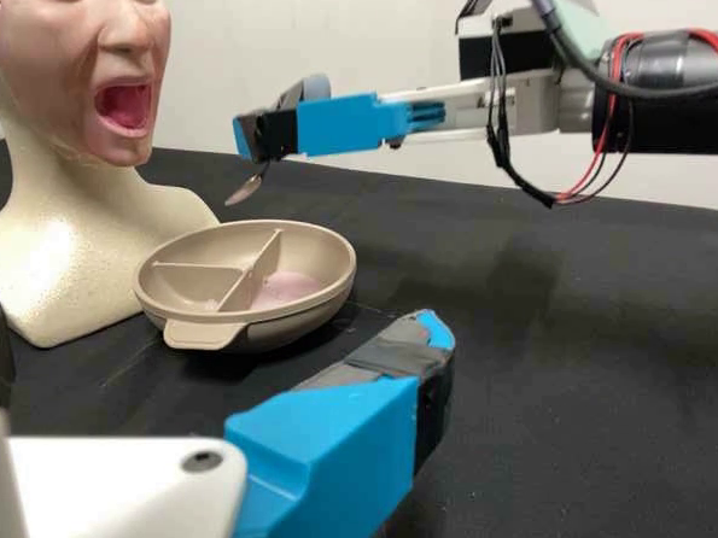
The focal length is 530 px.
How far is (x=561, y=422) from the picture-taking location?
0.334m

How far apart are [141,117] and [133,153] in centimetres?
2.8

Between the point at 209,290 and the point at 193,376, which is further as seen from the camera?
the point at 209,290

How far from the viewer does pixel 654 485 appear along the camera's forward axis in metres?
0.294

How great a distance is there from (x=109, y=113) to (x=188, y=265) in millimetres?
134

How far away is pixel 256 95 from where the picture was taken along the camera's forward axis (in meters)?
0.794

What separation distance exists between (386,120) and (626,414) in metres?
0.240

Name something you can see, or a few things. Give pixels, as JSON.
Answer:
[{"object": "small metal spoon", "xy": [244, 187]}]

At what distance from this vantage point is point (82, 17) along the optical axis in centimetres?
34.7

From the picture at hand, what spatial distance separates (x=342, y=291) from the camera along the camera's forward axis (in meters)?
0.402

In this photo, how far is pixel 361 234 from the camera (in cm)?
57.9

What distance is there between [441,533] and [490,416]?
90 mm

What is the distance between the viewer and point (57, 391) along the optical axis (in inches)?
15.00

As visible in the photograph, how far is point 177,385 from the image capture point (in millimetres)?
380

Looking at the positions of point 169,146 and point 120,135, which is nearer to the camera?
point 120,135

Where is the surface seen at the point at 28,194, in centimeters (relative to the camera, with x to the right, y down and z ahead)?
(-28.2, -6.3, 45.4)

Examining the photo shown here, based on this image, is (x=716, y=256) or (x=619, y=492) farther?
(x=716, y=256)

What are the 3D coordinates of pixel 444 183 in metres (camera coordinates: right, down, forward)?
(0.113, -0.113, 0.696)
